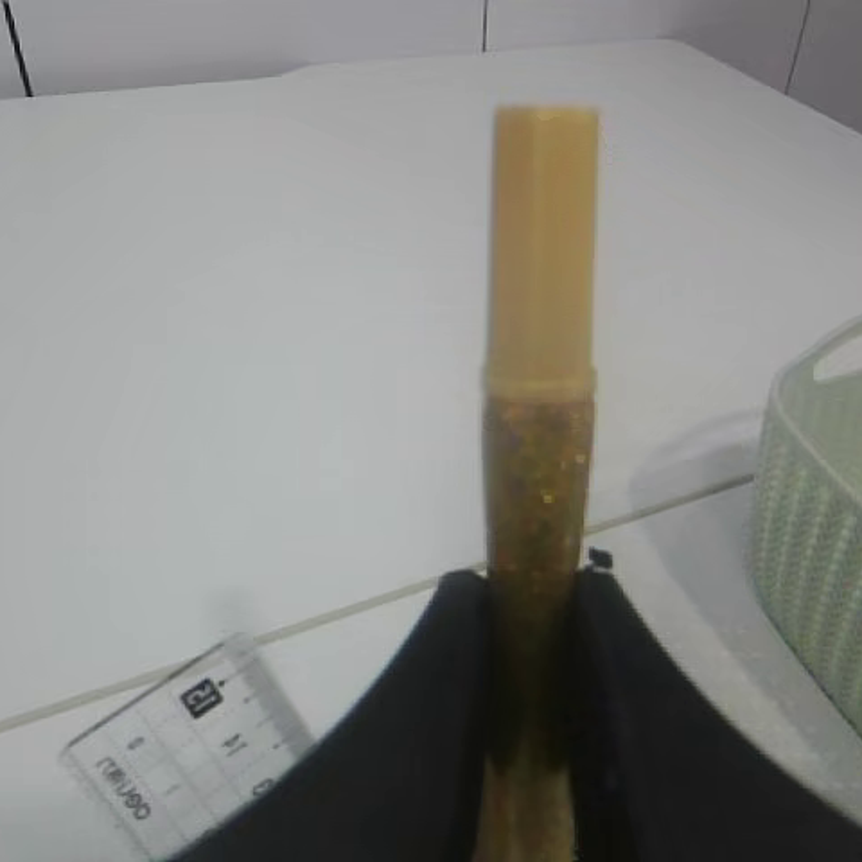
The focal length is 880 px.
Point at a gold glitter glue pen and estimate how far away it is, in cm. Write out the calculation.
Position in the image: (539, 360)
Edge pixels: (483, 483), (587, 485)
Size in pixels = sqrt((587 - 483)^2 + (485 - 483)^2) = 104 px
Actual size ≈ 1.3 cm
Depth = focal length * actual size / size in pixels = 880 * 1.3 / 104 = 11.0 cm
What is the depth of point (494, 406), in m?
0.104
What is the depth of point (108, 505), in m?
0.358
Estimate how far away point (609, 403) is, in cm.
43.7
